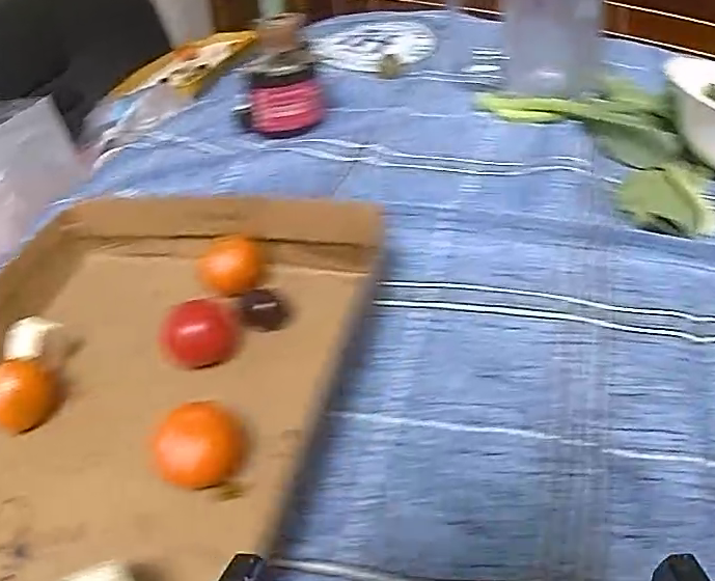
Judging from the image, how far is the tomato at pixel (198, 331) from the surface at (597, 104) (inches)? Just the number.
13.3
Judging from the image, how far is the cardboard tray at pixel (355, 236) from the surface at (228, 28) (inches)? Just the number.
53.5
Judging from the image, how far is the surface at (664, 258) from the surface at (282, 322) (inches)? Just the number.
7.9
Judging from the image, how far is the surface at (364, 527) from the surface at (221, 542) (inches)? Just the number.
2.1
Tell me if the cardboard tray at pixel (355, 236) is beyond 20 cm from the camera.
yes
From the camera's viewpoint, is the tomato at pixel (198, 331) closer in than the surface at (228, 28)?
yes
